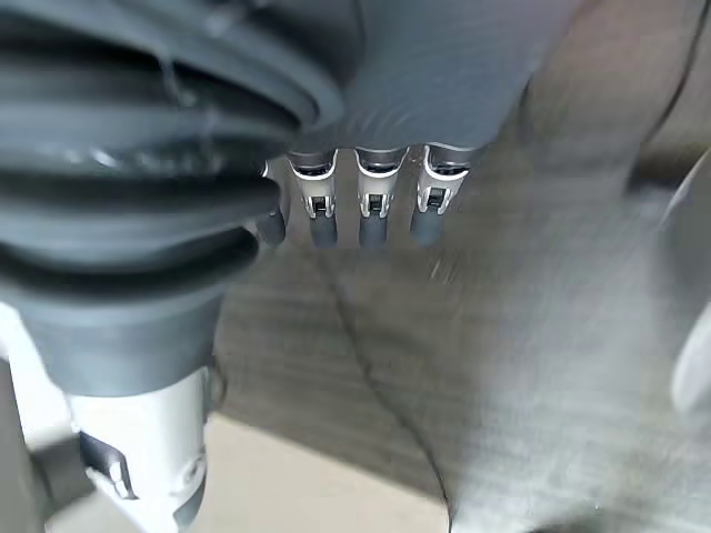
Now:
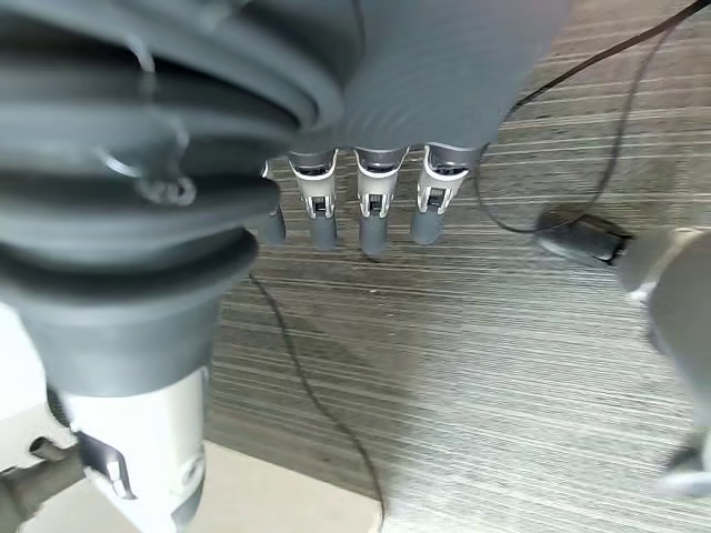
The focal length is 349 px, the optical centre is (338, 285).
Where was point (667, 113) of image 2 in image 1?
out of view
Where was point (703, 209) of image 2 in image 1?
out of view
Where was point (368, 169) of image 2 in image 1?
on the gripper
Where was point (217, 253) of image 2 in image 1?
on the gripper
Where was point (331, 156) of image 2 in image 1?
on the gripper
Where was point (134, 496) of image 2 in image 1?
on the gripper
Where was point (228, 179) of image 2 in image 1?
on the gripper
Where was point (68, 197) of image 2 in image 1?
on the gripper
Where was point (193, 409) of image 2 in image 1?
on the gripper
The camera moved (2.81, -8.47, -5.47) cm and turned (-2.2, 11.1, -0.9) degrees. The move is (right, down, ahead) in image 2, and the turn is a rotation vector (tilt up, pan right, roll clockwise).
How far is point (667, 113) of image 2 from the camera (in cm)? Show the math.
Same point in image 1: out of view, so can't triangulate
Depth ≈ 44.6 cm
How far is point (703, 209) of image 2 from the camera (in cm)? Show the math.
Same point in image 1: out of view, so can't triangulate
Depth ≈ 46.4 cm
